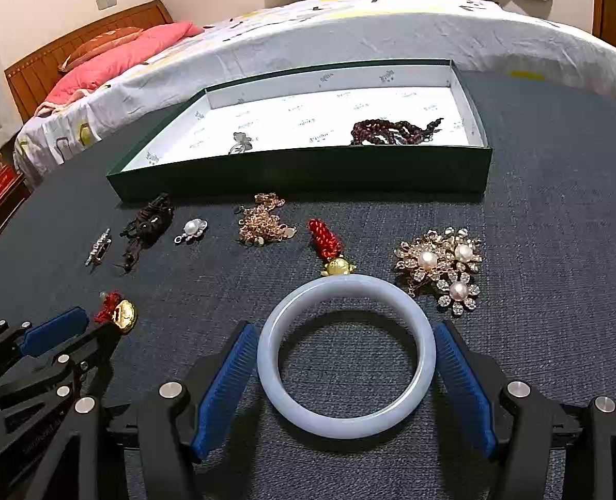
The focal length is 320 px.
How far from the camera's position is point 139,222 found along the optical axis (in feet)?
0.761

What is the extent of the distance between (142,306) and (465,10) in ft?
2.276

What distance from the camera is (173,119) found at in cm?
35.0

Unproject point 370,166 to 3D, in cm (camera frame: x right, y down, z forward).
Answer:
(3.9, -5.3, 19.2)

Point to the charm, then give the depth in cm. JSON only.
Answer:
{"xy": [121, 314], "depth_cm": 17.7}

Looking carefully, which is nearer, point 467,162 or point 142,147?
point 467,162

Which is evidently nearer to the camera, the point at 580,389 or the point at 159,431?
the point at 159,431

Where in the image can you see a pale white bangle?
(347, 424)

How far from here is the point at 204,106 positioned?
402mm

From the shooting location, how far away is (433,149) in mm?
171

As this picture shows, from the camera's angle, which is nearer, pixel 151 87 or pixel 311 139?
pixel 311 139

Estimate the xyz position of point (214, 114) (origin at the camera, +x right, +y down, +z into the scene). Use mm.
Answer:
(-131, -182, 395)

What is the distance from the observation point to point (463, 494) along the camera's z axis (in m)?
0.081

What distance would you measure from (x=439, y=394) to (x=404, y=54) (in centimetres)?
52.8

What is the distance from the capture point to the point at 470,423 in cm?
7.0

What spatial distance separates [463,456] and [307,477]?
0.061 metres

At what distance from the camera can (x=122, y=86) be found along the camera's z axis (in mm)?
659

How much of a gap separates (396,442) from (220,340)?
9.8 cm

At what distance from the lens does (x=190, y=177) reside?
9.35 inches
